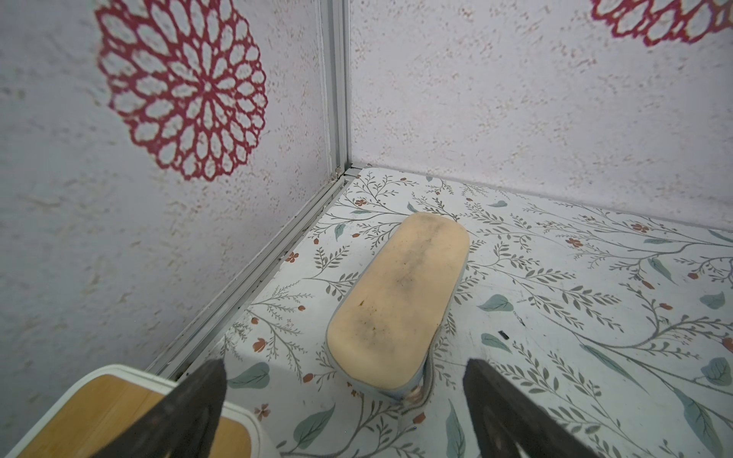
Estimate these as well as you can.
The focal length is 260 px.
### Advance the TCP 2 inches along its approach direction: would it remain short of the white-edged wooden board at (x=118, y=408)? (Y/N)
N

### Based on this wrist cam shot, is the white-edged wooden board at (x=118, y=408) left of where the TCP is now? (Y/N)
Y

